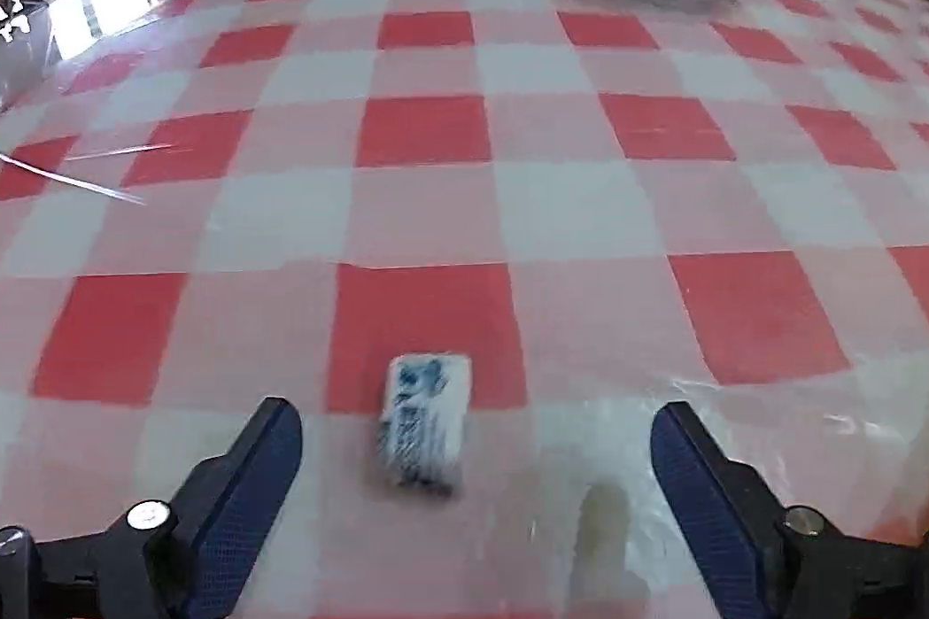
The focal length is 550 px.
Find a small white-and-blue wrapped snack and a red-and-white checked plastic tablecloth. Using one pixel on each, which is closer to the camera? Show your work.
Small white-and-blue wrapped snack: pixel (423, 429), depth ~ 12.4 cm
Red-and-white checked plastic tablecloth: pixel (421, 144), depth ~ 22.3 cm
Comparison: 12.4 < 22.3
Closer to the camera: small white-and-blue wrapped snack
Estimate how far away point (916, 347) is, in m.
0.153
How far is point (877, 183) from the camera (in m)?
0.218
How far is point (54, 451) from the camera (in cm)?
12.3
